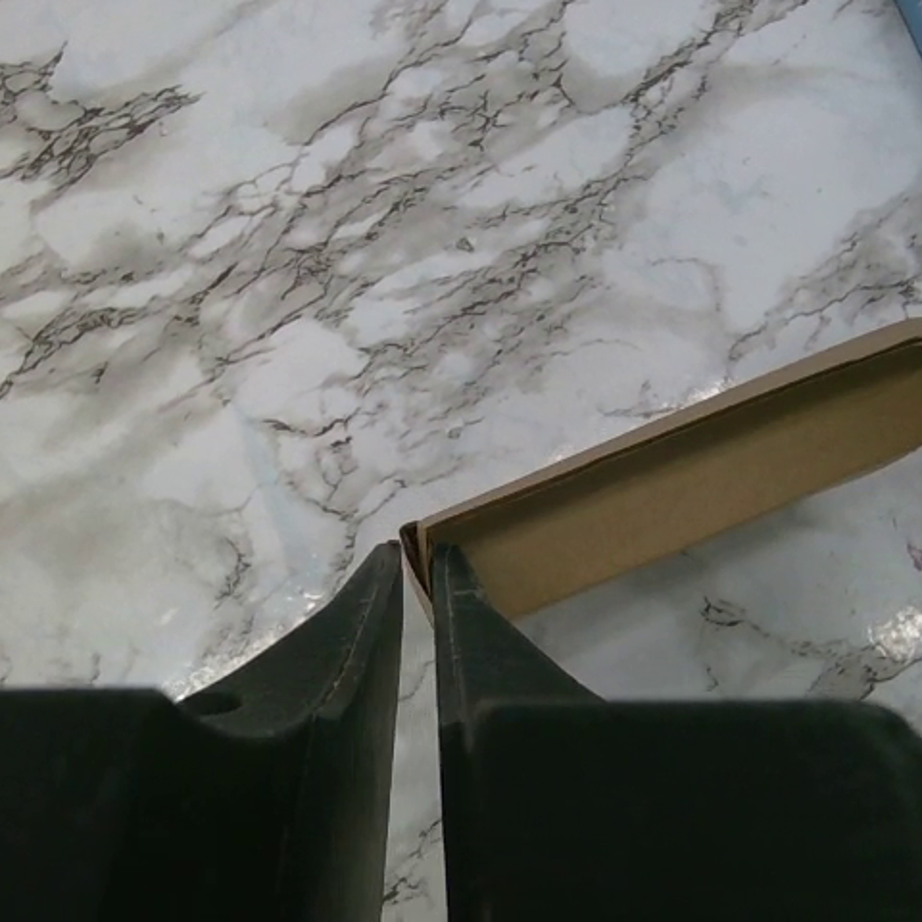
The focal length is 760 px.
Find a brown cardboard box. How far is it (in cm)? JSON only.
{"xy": [823, 421], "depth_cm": 16.2}
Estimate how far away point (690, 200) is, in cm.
27.4
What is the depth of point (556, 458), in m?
0.247
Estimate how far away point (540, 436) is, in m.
0.249
